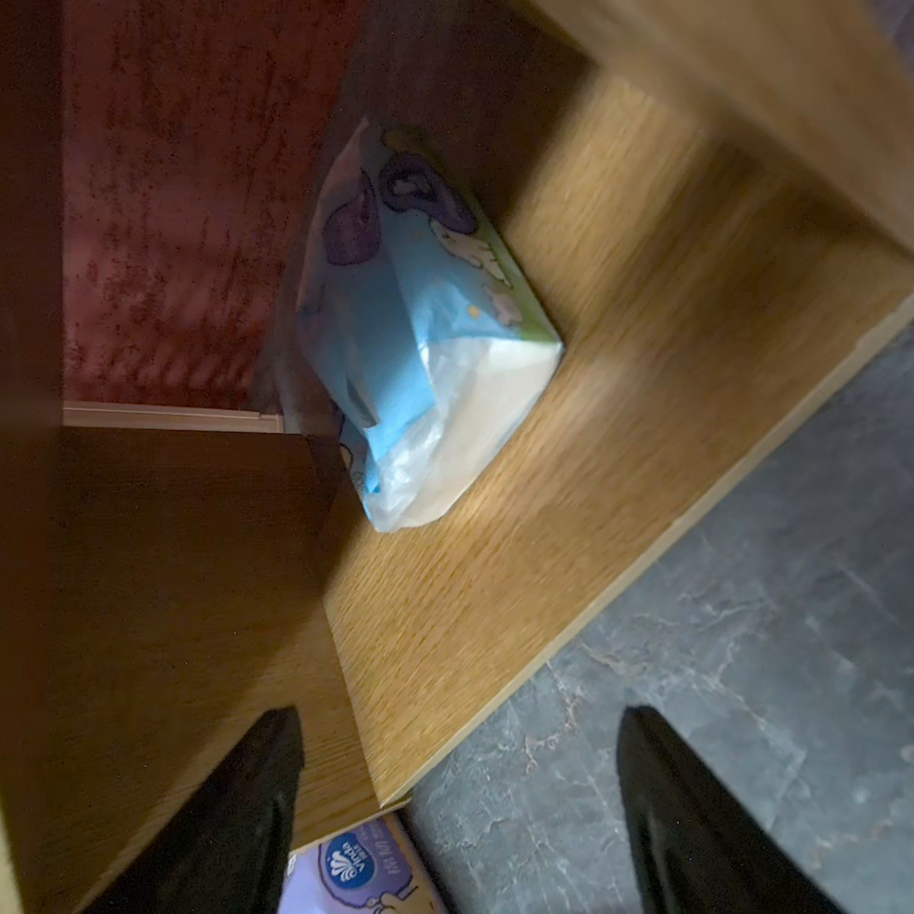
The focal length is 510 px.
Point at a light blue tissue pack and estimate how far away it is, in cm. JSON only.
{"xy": [426, 337], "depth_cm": 15.1}
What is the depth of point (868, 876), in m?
0.118
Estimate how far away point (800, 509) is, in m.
0.130
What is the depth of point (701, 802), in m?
0.065
